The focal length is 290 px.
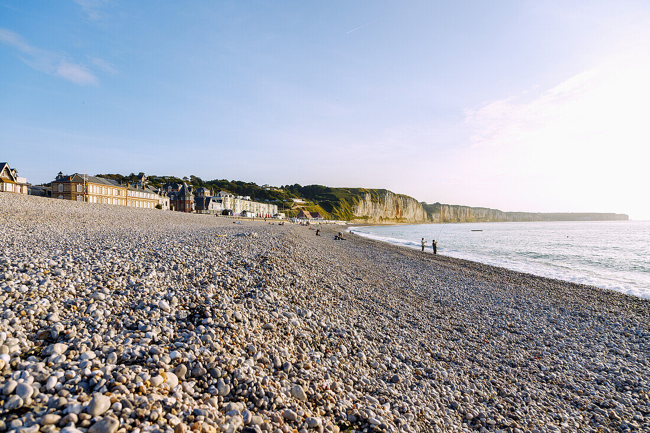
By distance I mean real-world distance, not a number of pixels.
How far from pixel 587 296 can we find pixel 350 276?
11.6m

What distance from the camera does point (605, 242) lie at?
1795 inches

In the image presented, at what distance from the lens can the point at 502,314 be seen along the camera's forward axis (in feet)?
34.9

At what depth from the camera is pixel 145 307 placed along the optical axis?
577cm

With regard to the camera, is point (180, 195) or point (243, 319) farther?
point (180, 195)

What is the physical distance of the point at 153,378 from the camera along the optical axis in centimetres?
368

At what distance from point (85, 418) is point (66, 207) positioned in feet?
110

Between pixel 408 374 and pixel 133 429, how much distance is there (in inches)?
194

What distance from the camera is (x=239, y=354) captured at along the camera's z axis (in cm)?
494

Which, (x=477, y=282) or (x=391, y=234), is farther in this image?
(x=391, y=234)

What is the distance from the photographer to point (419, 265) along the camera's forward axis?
20062 millimetres

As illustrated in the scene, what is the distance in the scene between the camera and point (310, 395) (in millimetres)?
4562

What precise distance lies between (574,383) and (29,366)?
9.86 meters

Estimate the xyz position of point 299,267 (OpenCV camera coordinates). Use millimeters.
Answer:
(-1129, 2311, 12938)

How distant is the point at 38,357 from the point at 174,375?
1701mm

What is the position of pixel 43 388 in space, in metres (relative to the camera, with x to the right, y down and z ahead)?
(-3.07, 1.88, 3.14)

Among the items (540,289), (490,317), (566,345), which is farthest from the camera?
(540,289)

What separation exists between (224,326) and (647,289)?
22590 millimetres

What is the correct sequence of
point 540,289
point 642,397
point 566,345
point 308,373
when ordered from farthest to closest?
1. point 540,289
2. point 566,345
3. point 642,397
4. point 308,373

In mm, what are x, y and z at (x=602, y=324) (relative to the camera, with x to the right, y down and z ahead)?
(9954, 3880, 10328)

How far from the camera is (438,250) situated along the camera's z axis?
33625 mm

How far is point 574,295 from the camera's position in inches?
554

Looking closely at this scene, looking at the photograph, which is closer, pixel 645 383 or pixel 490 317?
pixel 645 383
